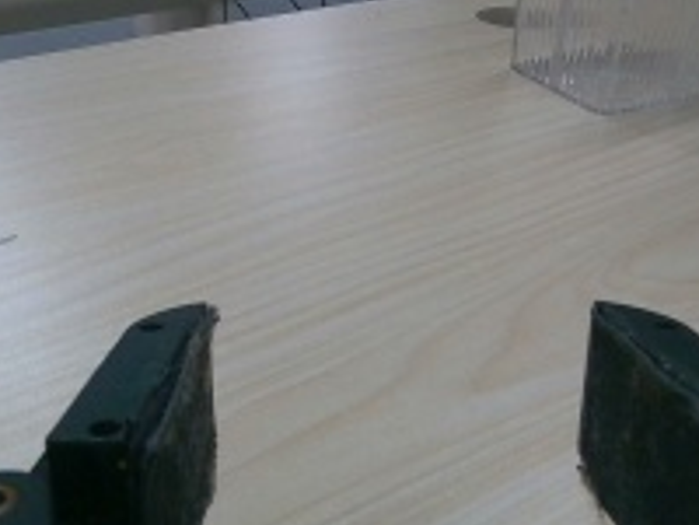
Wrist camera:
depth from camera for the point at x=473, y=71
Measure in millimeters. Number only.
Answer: 428
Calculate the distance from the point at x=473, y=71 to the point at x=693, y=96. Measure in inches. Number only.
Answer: 4.5
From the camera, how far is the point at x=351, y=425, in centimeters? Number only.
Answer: 20.2
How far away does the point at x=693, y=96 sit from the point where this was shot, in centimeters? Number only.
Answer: 39.9
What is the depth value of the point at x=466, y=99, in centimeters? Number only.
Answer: 39.5
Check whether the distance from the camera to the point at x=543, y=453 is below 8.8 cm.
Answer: no
